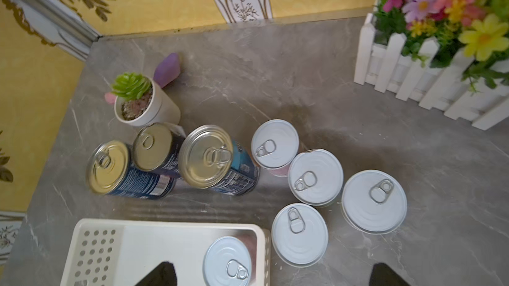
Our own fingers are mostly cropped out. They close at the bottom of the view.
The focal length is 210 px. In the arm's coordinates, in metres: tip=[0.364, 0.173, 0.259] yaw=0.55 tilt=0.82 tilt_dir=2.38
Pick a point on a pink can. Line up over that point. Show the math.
Pink can: pixel (276, 140)
Going straight down, the gripper lands at: (309, 244)
Gap right in the image: about -0.043 m
Gap up in the image: about 0.140 m
Image right, in the arm's axes = (cos(yaw), sin(yaw)) = (cos(0.55), sin(0.55)) = (0.853, 0.523)
Image up, in the arm's axes = (-sin(yaw), cos(yaw)) = (-0.523, 0.853)
Move = gap right * image right + gap up * image up = -0.043 * (0.853, 0.523) + 0.140 * (-0.523, 0.853) = (-0.110, 0.097) m
New position = tip + move = (0.364, 0.173) + (-0.110, 0.097) = (0.254, 0.270) m
Distance to move = sqrt((-0.110)^2 + 0.097^2) = 0.147 m
Already lined up (within 0.02 m)? 0.147 >= 0.02, so no
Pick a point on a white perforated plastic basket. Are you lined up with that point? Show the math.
White perforated plastic basket: pixel (116, 250)
Going straight down, the gripper lands at: (309, 244)
Gap right in the image: about -0.377 m
Gap up in the image: about -0.022 m
Image right, in the arm's axes = (cos(yaw), sin(yaw)) = (cos(0.55), sin(0.55)) = (0.853, 0.523)
Image up, in the arm's axes = (-sin(yaw), cos(yaw)) = (-0.523, 0.853)
Move = gap right * image right + gap up * image up = -0.377 * (0.853, 0.523) + (-0.022) * (-0.523, 0.853) = (-0.310, -0.216) m
New position = tip + move = (0.364, 0.173) + (-0.310, -0.216) = (0.054, -0.043) m
Distance to move = sqrt((-0.310)^2 + (-0.216)^2) = 0.378 m
Lined up (within 0.02 m)? 0.378 >= 0.02, so no
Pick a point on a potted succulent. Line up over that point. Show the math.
Potted succulent: pixel (143, 105)
Going straight down, the gripper lands at: (309, 244)
Gap right in the image: about -0.292 m
Gap up in the image: about 0.222 m
Image right, in the arm's axes = (cos(yaw), sin(yaw)) = (cos(0.55), sin(0.55)) = (0.853, 0.523)
Image up, in the arm's axes = (-sin(yaw), cos(yaw)) = (-0.523, 0.853)
Move = gap right * image right + gap up * image up = -0.292 * (0.853, 0.523) + 0.222 * (-0.523, 0.853) = (-0.365, 0.037) m
New position = tip + move = (0.364, 0.173) + (-0.365, 0.037) = (-0.001, 0.210) m
Distance to move = sqrt((-0.365)^2 + 0.037^2) = 0.367 m
Already lined up (within 0.02 m)? 0.367 >= 0.02, so no
